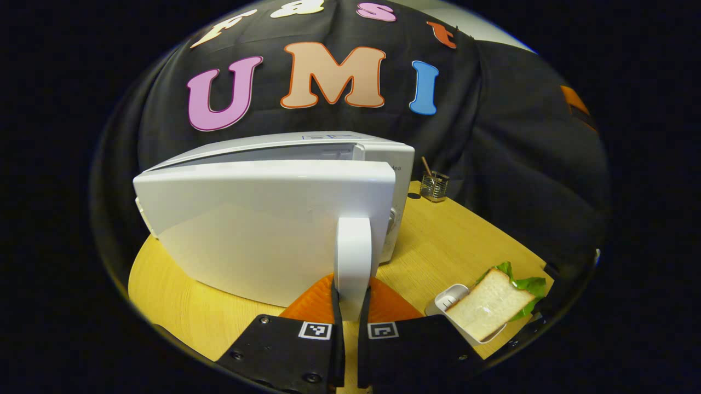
Taking depth into account, the point at (491, 253) and the microwave at (263, 229) are 484 mm apart.
As far as I can tell, the point at (390, 113) is 536 mm from the camera.
Relative to the camera, the white door handle at (354, 257) sits at a depth of 103 mm.
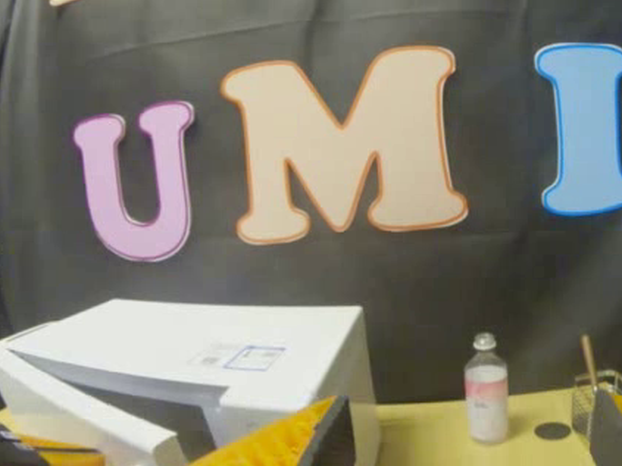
Taking depth into account, the small bottle at (485, 390) and the point at (318, 147) are 471 mm apart.
As far as I can tell, the point at (383, 72) is 686 mm from the camera.
Relative to the camera, the small bottle at (485, 390) sits at a depth of 566 mm.
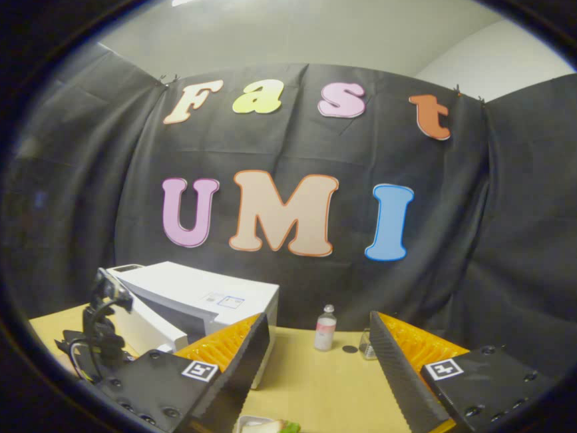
Taking depth into account, the point at (317, 192) and the point at (453, 212) are 537 mm apart.
As far as I can tell, the point at (453, 212) is 634 mm from the camera.
Relative to the camera, the point at (327, 180) sits at a depth of 736 mm.
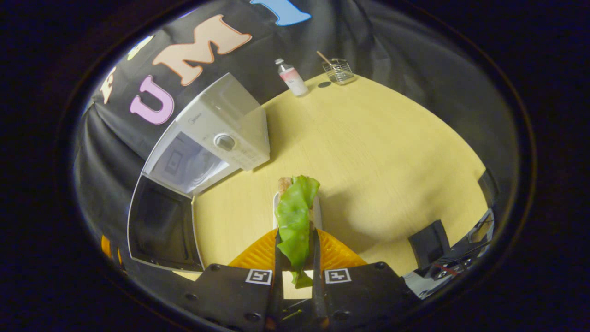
Taking depth into account, the point at (222, 106) and the point at (372, 242) are 393 mm apart.
As far as I can tell, the bottle at (293, 77) is 406 mm from the camera.
Relative to the camera, the microwave at (230, 124) sits at a depth of 261 mm.
